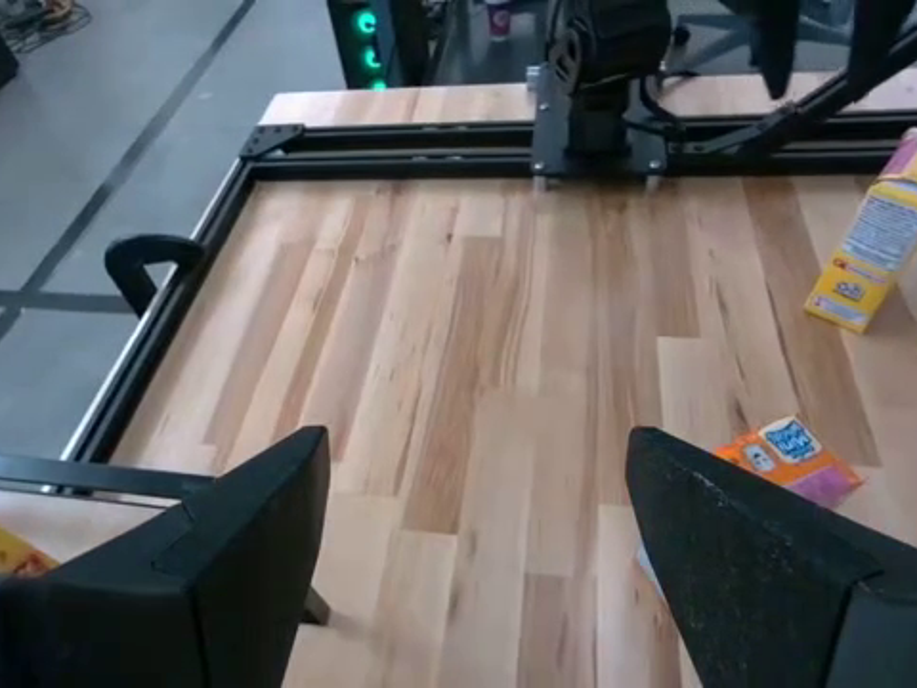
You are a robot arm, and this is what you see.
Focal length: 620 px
Own-frame vertical gripper shift toward the orange box at (789, 459):
down
gripper tip distance to the yellow box at (895, 230):
16 inches
side shift to align with the orange box at (789, 459):
right by 6 inches
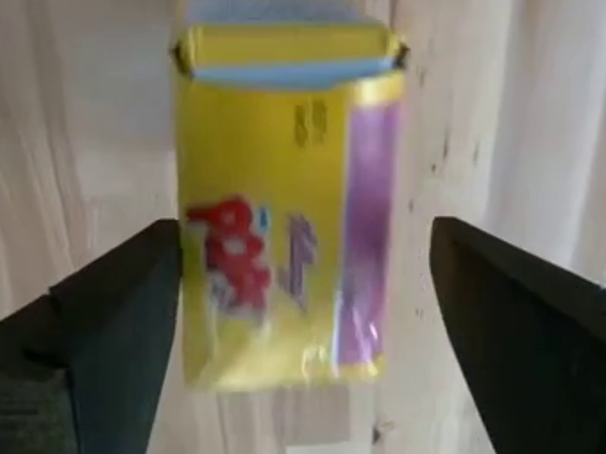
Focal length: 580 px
Own-frame vertical gripper shift toward the yellow cereal box at (283, 197):
up
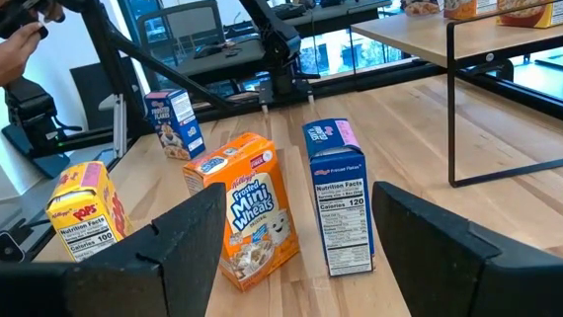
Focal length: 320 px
Own-frame vertical gripper shift toward the orange box at (242, 219):
down
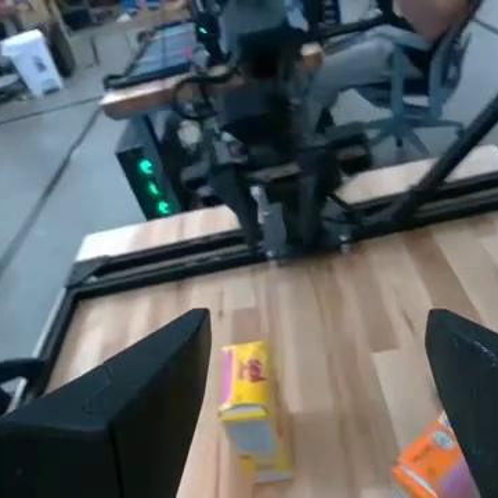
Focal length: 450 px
Own-frame vertical gripper shift toward the yellow box at (249, 406):
down
